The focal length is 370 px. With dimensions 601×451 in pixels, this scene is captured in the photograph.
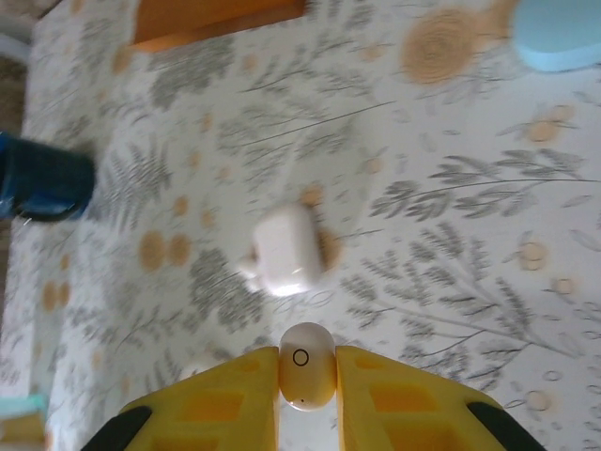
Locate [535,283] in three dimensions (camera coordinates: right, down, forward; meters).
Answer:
(0.112, 0.028, 0.175)

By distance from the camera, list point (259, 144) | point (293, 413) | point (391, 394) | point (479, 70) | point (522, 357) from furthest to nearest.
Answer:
point (259, 144), point (293, 413), point (479, 70), point (522, 357), point (391, 394)

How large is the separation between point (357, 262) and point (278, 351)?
0.481 ft

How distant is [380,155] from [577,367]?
147 millimetres

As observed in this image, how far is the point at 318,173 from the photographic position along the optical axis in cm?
25.2

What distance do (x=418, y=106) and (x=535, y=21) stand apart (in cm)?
6.8

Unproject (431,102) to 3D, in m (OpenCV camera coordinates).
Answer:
(0.075, -0.072, 0.214)

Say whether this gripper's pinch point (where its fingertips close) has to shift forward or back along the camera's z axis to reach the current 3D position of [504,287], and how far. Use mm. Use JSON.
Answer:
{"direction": "forward", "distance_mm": 89}

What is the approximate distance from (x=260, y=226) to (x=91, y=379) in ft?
0.94

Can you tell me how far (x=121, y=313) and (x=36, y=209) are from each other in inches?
5.48

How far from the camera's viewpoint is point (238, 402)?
0.07 metres

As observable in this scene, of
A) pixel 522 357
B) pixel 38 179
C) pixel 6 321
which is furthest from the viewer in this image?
pixel 6 321

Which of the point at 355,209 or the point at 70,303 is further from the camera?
the point at 70,303

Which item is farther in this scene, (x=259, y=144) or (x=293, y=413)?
(x=259, y=144)

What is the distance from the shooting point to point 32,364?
0.46 meters

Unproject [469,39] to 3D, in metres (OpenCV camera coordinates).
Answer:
(0.094, -0.105, 0.205)

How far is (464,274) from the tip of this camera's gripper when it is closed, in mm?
132

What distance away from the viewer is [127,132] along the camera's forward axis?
0.40 meters

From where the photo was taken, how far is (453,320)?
0.19m

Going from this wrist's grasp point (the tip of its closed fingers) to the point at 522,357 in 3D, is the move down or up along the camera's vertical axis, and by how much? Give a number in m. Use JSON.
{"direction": "down", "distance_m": 0.028}

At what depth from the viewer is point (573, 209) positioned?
0.17m

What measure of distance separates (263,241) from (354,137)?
0.298ft

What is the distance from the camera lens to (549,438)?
16.6 cm

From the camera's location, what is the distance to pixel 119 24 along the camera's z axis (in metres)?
0.43

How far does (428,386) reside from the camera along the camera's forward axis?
0.227 ft

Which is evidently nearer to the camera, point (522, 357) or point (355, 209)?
point (522, 357)

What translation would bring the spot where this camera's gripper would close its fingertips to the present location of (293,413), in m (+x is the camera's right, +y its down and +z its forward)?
(-0.008, 0.090, 0.149)
